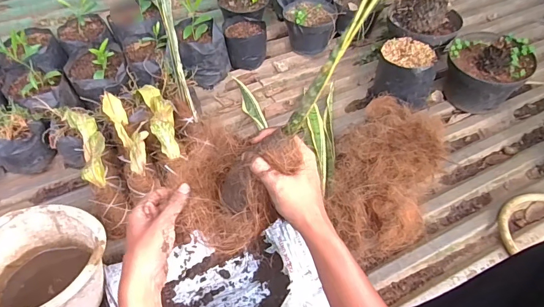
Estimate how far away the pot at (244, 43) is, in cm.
118.8
